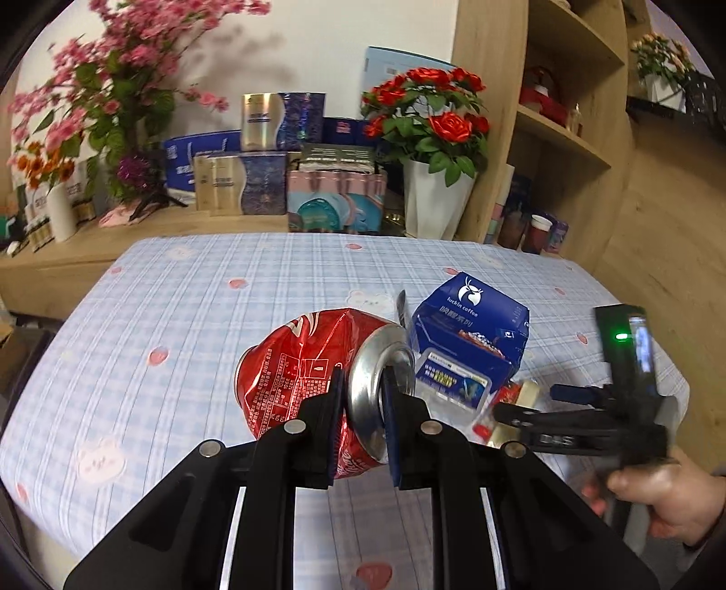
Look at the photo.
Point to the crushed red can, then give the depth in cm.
(313, 386), 13.8 cm
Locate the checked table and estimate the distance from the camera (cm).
(191, 317), 30.2 cm
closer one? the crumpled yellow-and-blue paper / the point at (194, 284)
Not visible
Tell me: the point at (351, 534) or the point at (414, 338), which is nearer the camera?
The point at (351, 534)
